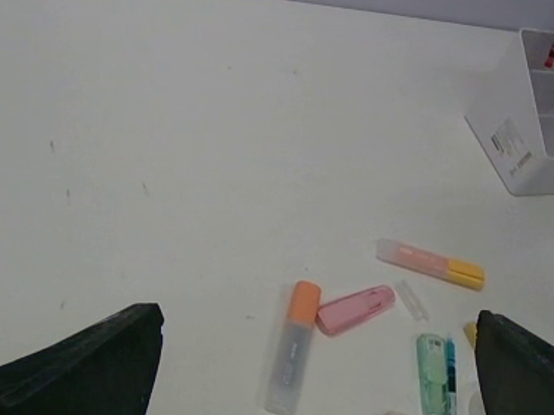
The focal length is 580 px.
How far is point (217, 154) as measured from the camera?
1.922 ft

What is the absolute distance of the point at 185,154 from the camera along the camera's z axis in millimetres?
575

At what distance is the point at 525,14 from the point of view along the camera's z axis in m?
0.946

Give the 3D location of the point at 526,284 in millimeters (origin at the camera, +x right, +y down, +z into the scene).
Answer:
(270, 82, 599)

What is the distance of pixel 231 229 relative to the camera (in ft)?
1.748

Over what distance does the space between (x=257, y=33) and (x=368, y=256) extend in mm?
330

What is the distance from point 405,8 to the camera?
0.868 metres

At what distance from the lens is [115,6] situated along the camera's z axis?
681 millimetres

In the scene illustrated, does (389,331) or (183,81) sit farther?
(183,81)

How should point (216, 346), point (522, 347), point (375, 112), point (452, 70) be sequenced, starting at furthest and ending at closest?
point (452, 70)
point (375, 112)
point (216, 346)
point (522, 347)

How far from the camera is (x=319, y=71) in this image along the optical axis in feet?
2.373

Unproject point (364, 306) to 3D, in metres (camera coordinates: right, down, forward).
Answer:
(0.077, 0.088, 0.507)

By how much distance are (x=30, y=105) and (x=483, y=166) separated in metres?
0.504

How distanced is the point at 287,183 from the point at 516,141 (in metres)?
0.292

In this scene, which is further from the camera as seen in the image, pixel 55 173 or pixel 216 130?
pixel 216 130

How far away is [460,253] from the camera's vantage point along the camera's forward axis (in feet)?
1.965

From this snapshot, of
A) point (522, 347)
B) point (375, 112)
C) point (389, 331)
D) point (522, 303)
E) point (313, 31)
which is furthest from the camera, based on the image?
point (313, 31)

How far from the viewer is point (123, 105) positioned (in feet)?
1.934

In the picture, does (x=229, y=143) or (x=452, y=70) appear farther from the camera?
(x=452, y=70)

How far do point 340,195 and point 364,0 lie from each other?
0.373m

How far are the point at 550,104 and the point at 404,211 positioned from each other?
268mm

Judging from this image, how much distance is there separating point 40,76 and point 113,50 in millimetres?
84

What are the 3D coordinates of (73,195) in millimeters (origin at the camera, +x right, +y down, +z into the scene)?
(-169, -9, 508)
